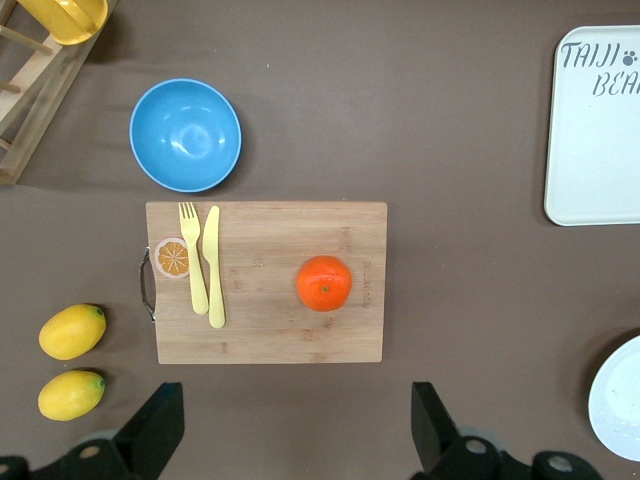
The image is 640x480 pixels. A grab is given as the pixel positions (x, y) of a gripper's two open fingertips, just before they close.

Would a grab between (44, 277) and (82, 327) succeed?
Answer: No

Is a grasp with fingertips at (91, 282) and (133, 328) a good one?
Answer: No

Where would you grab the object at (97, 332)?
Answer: [[57, 305], [97, 352]]

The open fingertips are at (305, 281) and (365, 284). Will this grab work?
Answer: No

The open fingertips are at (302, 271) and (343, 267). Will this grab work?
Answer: No

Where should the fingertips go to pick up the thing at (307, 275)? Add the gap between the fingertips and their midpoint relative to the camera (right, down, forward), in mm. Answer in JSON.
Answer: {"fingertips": [[290, 287], [357, 279]], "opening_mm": 90, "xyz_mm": [1, 52, 516]}

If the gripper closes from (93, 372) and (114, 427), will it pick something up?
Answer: No

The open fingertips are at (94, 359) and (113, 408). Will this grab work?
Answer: No

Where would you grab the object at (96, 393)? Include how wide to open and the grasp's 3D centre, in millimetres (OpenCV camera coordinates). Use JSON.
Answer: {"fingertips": [[50, 370], [99, 411]], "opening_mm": 88, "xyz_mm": [-352, 209, 544]}

